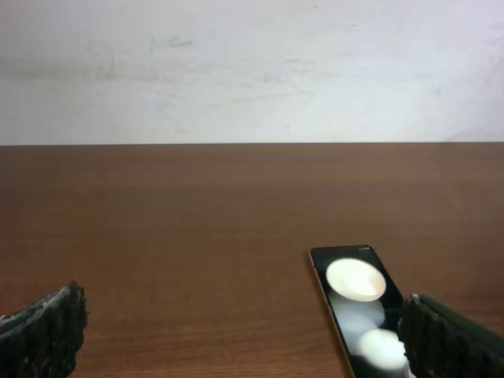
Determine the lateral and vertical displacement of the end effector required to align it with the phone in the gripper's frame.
Right: 9.8 cm, then down: 15.3 cm.
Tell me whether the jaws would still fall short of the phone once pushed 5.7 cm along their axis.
Yes.
